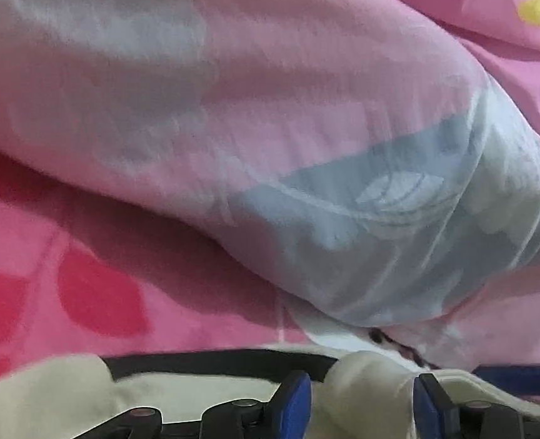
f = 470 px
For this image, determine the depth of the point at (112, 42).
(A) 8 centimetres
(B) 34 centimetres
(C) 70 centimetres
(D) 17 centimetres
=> D
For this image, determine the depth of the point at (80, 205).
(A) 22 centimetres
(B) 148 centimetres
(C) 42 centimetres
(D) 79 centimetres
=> A
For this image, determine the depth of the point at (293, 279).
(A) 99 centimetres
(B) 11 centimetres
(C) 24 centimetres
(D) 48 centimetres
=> C
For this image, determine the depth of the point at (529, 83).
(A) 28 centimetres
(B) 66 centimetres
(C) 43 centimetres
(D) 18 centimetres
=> A
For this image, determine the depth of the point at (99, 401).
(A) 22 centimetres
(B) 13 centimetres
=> B
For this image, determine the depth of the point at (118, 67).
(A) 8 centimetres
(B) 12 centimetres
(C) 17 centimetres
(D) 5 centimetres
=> C
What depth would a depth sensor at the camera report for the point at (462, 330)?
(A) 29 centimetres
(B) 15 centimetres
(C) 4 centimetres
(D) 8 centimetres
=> A
